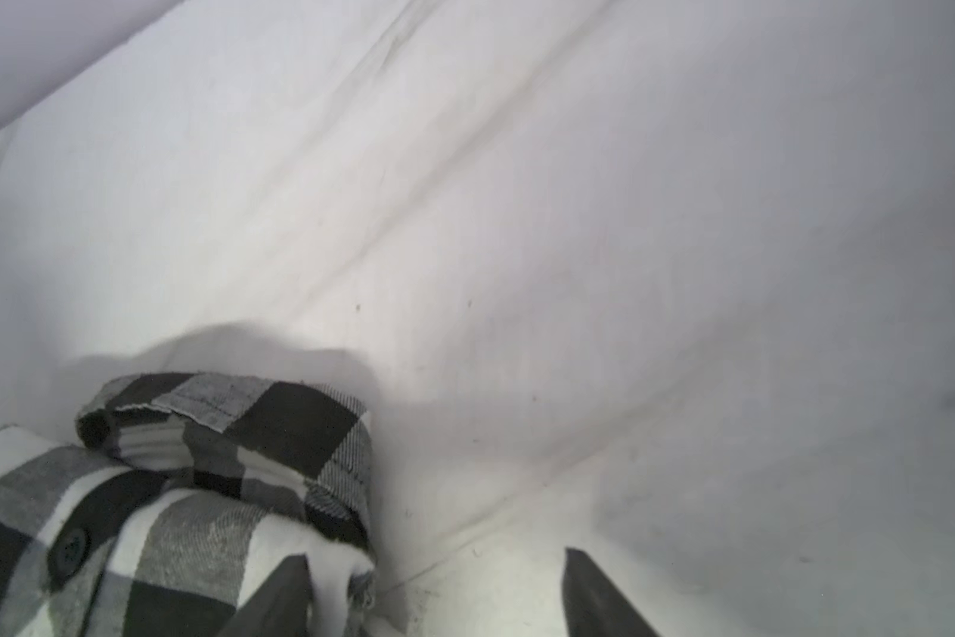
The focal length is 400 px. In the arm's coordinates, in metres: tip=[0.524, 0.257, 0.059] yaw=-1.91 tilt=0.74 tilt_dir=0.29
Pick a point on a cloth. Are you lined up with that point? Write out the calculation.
Cloth: at (112, 543)
Where the gripper would land if lowered vertically: (474, 535)
Gap right in the image ≈ -0.101 m
Gap up in the image ≈ -0.004 m
Image right, in the arm's axes = (cos(yaw), sin(yaw)) = (cos(-1.91), sin(-1.91)) = (-0.333, -0.943)
Image up, in the arm's axes = (-sin(yaw), cos(yaw)) = (0.943, -0.333)
Move = gap right × image right + gap up × image up = -0.101 × (-0.333, -0.943) + (-0.004) × (0.943, -0.333) = (0.030, 0.097) m
Target = tip + move = (0.524, 0.257) + (0.030, 0.097) = (0.554, 0.354) m
Distance to move = √(0.030² + 0.097²) = 0.102 m
Lined up (within 0.02 m)? 0.102 ≥ 0.02, so no
